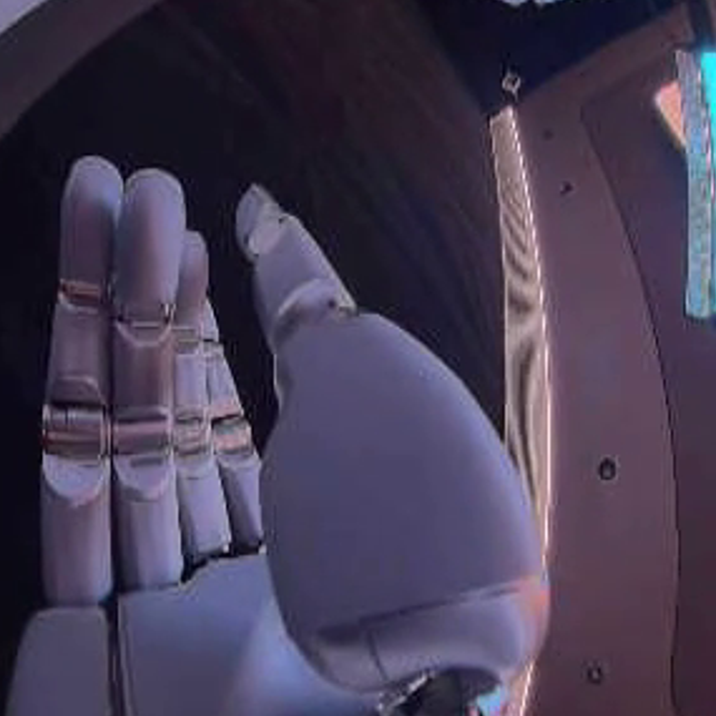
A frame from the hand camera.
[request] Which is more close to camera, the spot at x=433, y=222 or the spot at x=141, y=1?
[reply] The spot at x=141, y=1.
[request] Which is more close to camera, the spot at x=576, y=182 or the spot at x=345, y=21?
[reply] The spot at x=345, y=21.
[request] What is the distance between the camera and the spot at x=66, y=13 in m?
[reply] ~0.13 m.
